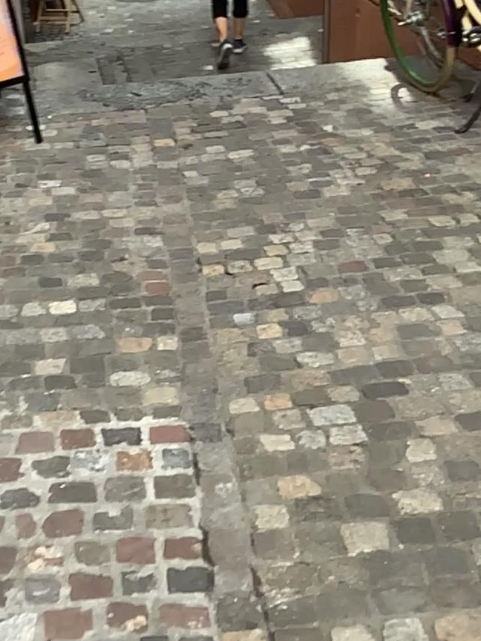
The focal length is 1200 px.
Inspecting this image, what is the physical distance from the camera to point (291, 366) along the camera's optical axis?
326cm

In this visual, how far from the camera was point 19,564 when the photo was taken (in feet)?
8.22

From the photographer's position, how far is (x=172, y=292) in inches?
146

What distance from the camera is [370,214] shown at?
424 centimetres

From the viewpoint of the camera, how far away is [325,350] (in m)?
3.33

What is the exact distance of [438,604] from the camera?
2.36 meters

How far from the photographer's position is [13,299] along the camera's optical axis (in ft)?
12.0

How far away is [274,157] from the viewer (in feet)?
16.0

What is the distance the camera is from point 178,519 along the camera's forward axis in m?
2.66

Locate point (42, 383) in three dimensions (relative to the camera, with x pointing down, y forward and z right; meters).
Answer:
(0.17, 3.19, -0.53)
